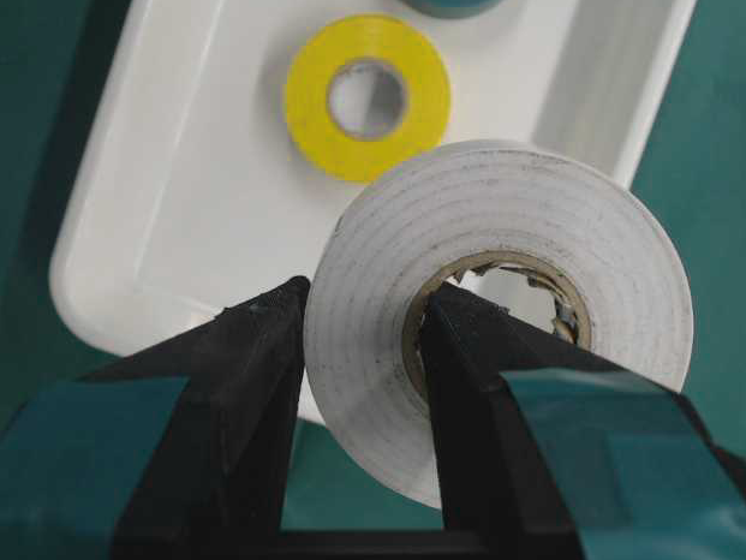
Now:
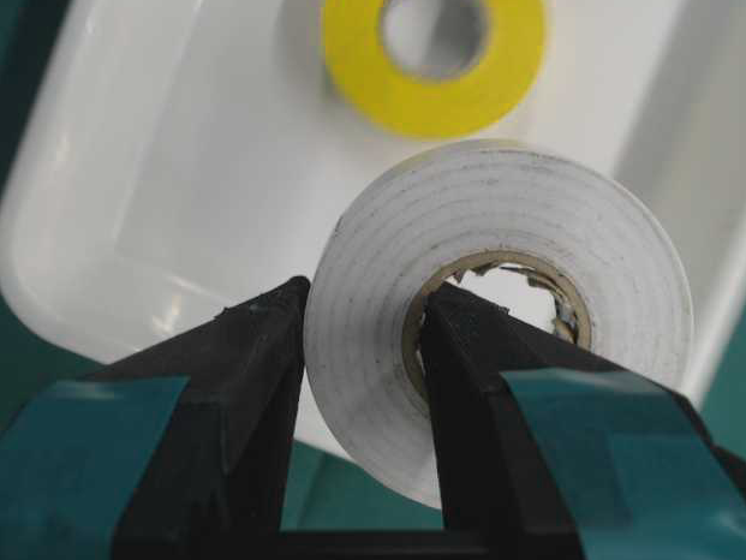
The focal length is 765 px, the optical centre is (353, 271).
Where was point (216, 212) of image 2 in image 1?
[214, 245]
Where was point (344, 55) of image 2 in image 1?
[303, 124]
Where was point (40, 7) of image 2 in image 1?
[76, 99]
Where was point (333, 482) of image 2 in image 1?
[313, 451]
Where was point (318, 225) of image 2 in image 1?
[292, 251]
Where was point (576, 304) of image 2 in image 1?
moved
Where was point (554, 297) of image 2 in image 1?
moved
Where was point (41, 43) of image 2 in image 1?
[78, 125]
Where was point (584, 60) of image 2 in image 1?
[485, 117]
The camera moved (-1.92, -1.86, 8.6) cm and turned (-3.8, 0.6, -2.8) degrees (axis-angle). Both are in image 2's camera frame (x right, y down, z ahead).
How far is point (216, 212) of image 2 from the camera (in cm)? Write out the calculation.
In image 1: (214, 245)
Lens distortion: small
Without the rotation = (214, 245) rotated by (3.8, -0.6, 2.8) degrees = (208, 187)
Disparity in y = 187 - 212 = -25 px
Pixels from centre = 187 - 271 = -84 px
Depth = (focal length × move down - pixels from centre × move ahead) / disparity = (765 × (-1.86) - (-84) × 8.6) / (-25) = (-1422.9 - (-722.4)) / (-25) = -700.5 / (-25) = 28.0 cm
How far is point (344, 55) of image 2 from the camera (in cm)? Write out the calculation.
In image 1: (303, 124)
Lens distortion: small
Without the rotation = (303, 124) rotated by (3.8, -0.6, 2.8) degrees = (303, 68)
Disparity in x = 303 - 344 = -41 px
Pixels from centre = 303 - 353 = -50 px
Depth = (focal length × move right - pixels from centre × move ahead) / disparity = (765 × (-1.92) - (-50) × 8.6) / (-41) = (-1468.8 - (-430)) / (-41) = -1038.8 / (-41) = 25.3 cm
